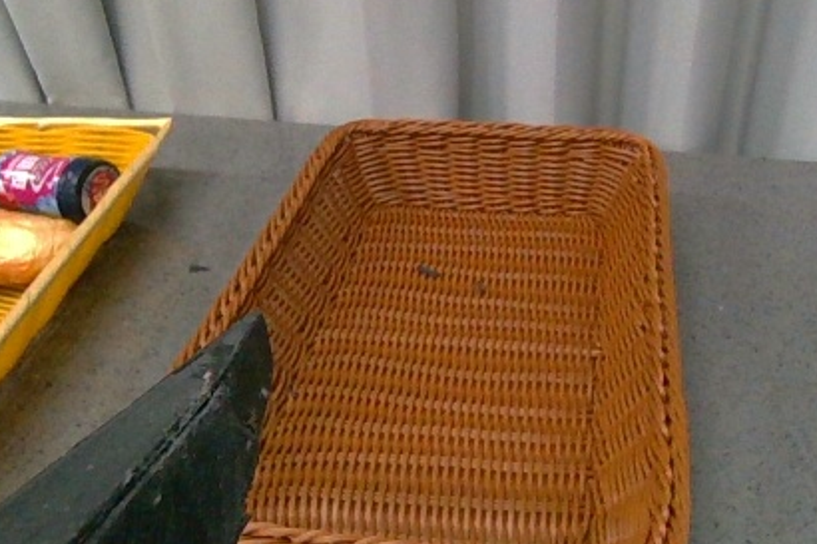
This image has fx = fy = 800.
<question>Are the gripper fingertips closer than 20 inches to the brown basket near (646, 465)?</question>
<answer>yes</answer>
